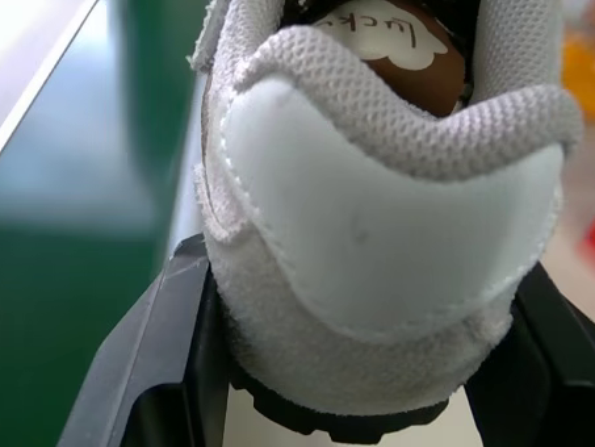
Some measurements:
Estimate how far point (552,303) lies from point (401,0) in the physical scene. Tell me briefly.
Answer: distance from point (401,0) to point (552,303) is roughly 4.9 centimetres
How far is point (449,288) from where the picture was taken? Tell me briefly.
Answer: Point (449,288) appears at a camera distance of 5.9 centimetres.
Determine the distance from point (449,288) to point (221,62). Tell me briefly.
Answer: The real-world distance between point (449,288) and point (221,62) is approximately 4.2 centimetres.
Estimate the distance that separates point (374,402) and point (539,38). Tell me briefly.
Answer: The distance from point (374,402) to point (539,38) is 5.3 centimetres.
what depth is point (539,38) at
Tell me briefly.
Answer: The z-distance from the camera to point (539,38) is 6.6 centimetres.
